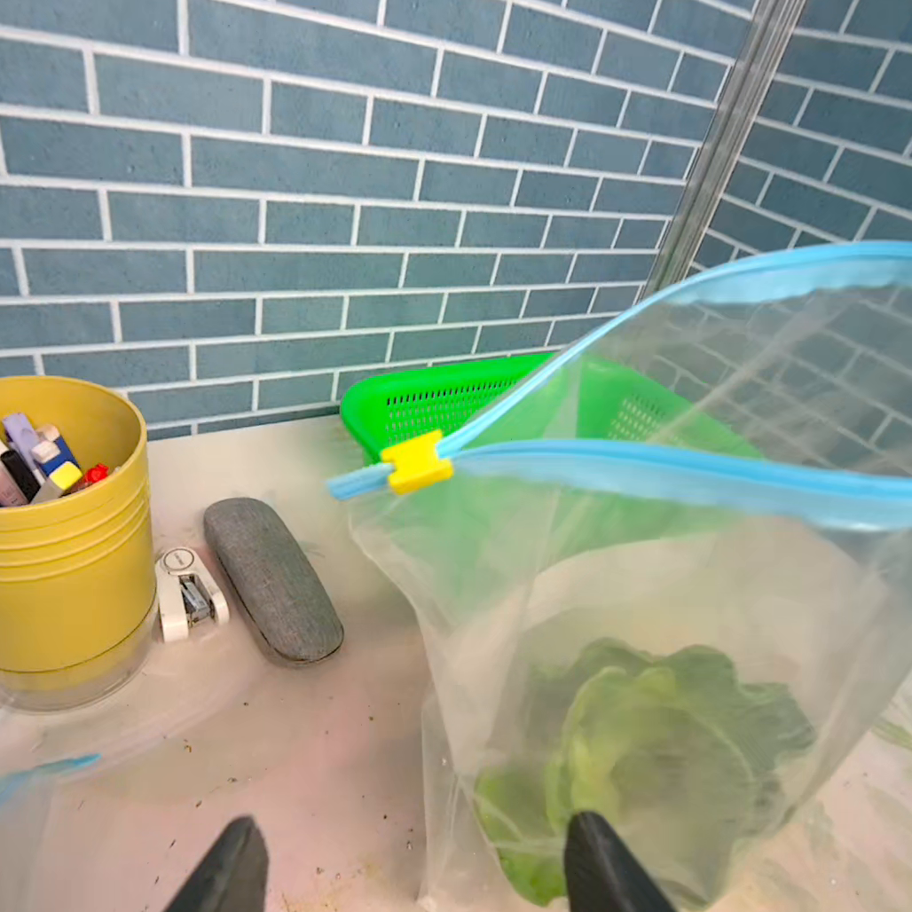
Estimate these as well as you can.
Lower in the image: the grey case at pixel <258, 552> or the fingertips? The fingertips
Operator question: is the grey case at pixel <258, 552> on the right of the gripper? No
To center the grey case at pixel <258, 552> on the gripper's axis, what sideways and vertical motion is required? Left: 11.4 cm / down: 15.2 cm
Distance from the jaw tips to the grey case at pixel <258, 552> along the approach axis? 30.9 cm
